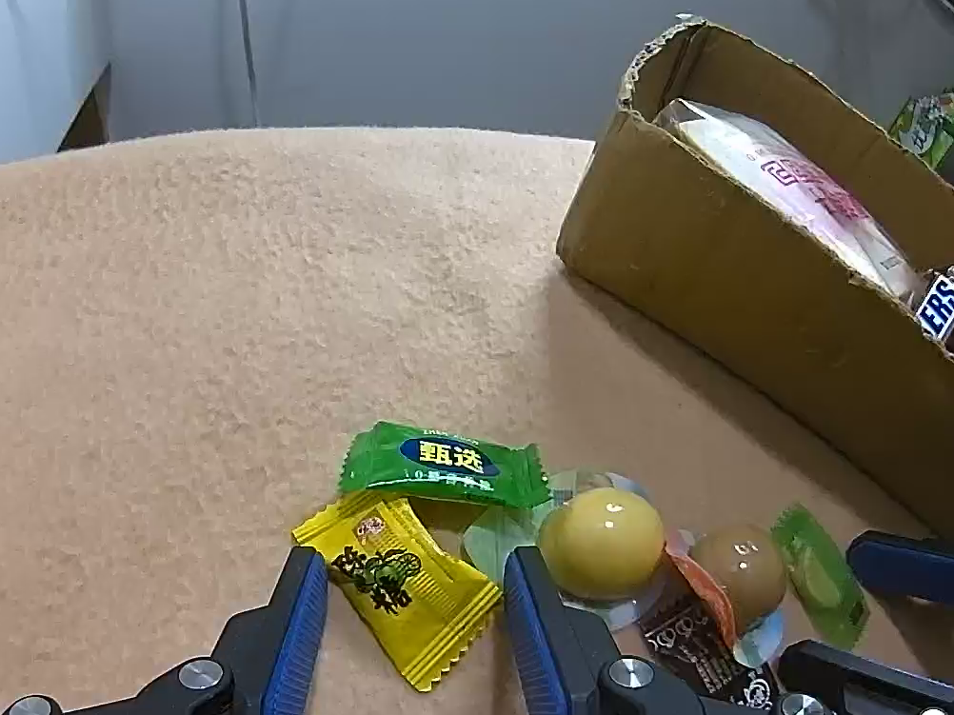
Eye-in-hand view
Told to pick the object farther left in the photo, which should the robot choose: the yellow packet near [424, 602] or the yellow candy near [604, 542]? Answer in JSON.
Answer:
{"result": "the yellow packet"}
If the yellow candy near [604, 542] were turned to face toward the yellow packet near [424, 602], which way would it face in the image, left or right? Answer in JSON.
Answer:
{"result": "left"}
